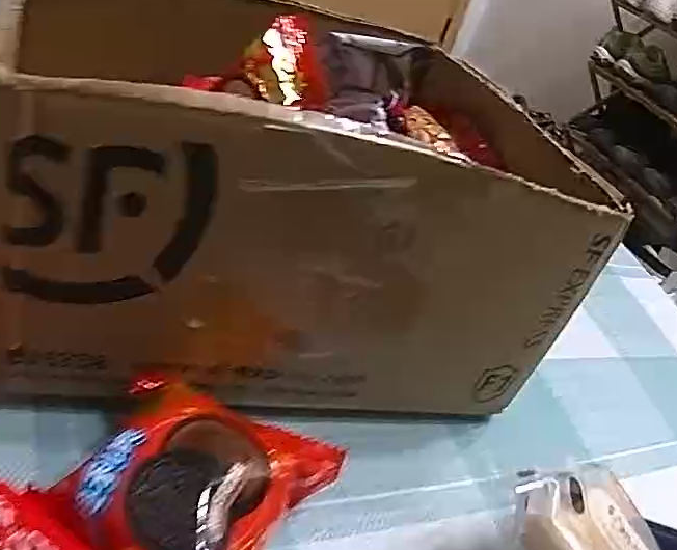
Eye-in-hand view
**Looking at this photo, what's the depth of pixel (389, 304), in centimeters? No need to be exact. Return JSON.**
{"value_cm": 22}

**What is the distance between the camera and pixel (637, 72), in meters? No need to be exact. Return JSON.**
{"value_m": 1.90}

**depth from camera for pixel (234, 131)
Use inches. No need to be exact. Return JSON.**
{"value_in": 7}

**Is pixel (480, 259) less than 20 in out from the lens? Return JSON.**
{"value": true}

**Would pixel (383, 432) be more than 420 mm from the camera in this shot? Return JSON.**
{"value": false}

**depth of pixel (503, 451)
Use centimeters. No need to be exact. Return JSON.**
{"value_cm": 28}

